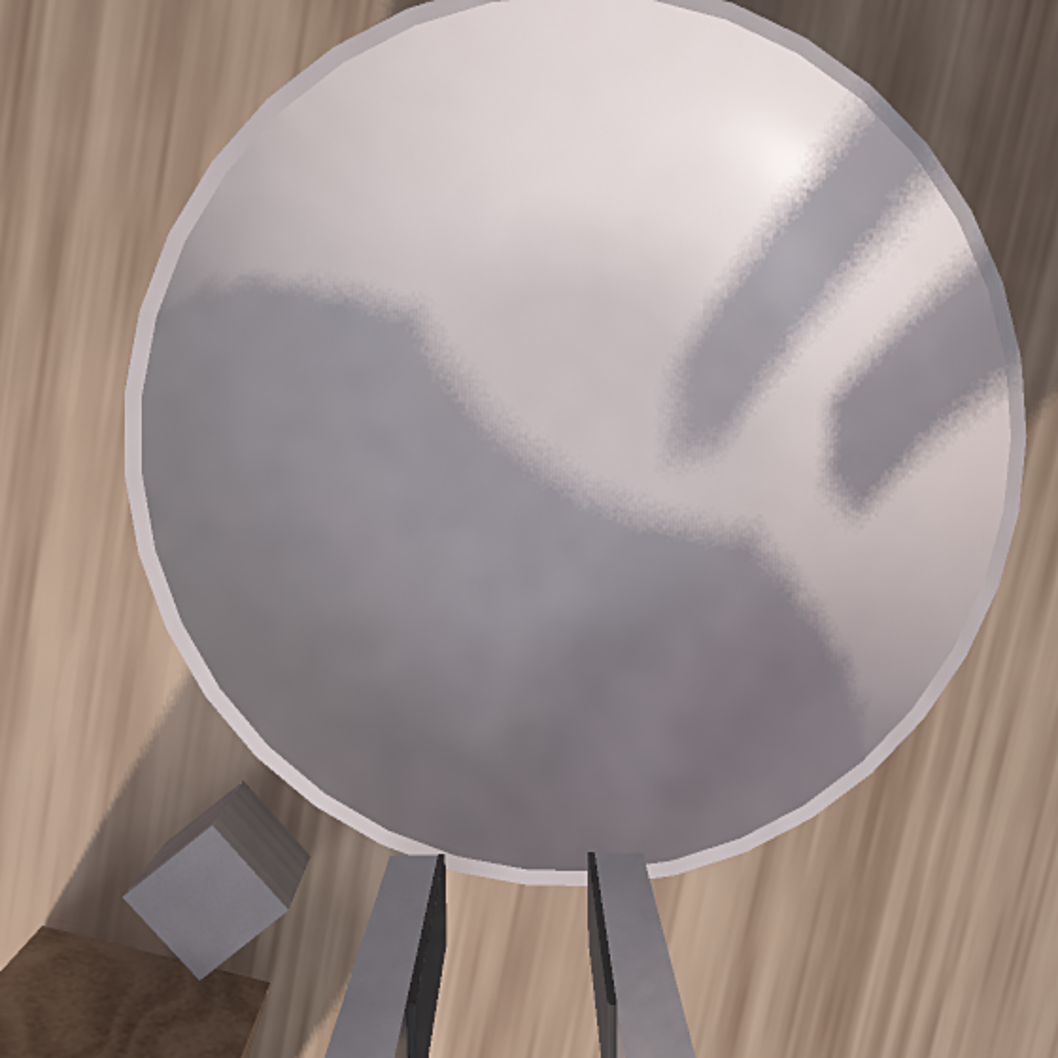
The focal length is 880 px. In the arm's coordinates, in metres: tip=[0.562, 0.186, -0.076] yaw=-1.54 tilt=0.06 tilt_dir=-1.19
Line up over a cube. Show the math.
Cube: at (220, 881)
Going straight down, the gripper lands at: (514, 859)
Gap right in the image ≈ -0.059 m
Gap up in the image ≈ -0.008 m
Image right, in the arm's axes = (cos(yaw), sin(yaw)) = (cos(-1.54), sin(-1.54)) = (0.031, -1.000)
Image up, in the arm's axes = (-sin(yaw), cos(yaw)) = (1.000, 0.031)
Move = gap right * image right + gap up * image up = -0.059 * (0.031, -1.000) + (-0.008) * (1.000, 0.031) = (-0.010, 0.059) m
Goal = tip + move = (0.562, 0.186) + (-0.010, 0.059) = (0.552, 0.245) m
Distance to move = sqrt((-0.010)^2 + 0.059^2) = 0.060 m
Already lined up (within 0.02 m)? 0.060 >= 0.02, so no
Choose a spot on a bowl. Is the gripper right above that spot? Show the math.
Bowl: at (575, 433)
Going straight down, the gripper lands at: (514, 859)
Gap right in the image ≈ 0.015 m
Gap up in the image ≈ 0.082 m
Image right, in the arm's axes = (cos(yaw), sin(yaw)) = (cos(-1.54), sin(-1.54)) = (0.031, -1.000)
Image up, in the arm's axes = (-sin(yaw), cos(yaw)) = (1.000, 0.031)
Move = gap right * image right + gap up * image up = 0.015 * (0.031, -1.000) + 0.082 * (1.000, 0.031) = (0.082, -0.012) m
Goal = tip + move = (0.562, 0.186) + (0.082, -0.012) = (0.644, 0.174) m
Distance to move = sqrt(0.082^2 + (-0.012)^2) = 0.083 m
Lined up (within 0.02 m)? 0.083 >= 0.02, so no
